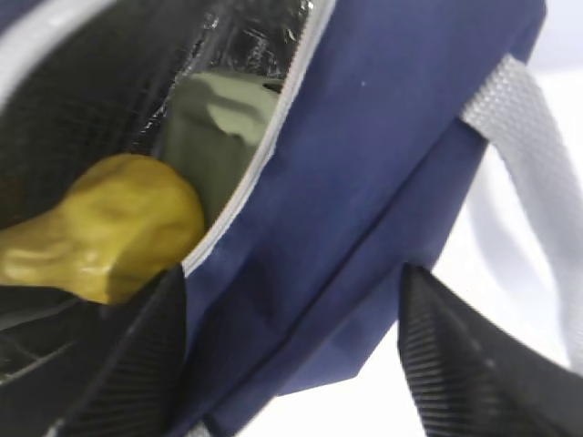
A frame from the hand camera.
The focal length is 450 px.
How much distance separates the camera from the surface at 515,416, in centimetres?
6.2 centimetres.
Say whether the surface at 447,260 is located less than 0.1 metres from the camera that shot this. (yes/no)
No.
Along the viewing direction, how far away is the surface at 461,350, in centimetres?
8.1 centimetres.
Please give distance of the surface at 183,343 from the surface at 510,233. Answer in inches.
6.0 inches.
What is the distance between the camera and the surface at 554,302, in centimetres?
19.1 centimetres.
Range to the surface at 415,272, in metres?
0.110 metres.
